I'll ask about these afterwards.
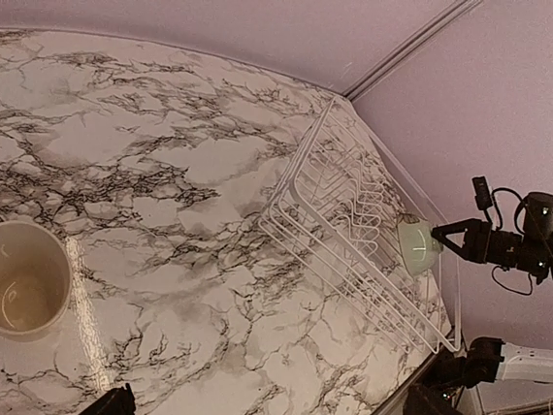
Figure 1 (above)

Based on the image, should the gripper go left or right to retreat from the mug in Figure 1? right
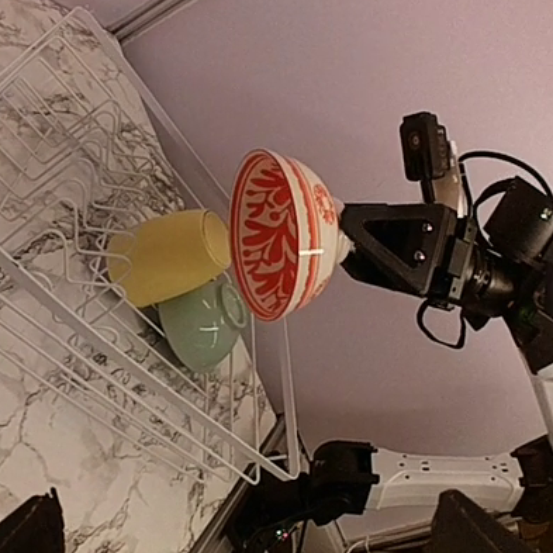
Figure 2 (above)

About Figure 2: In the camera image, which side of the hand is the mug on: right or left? left
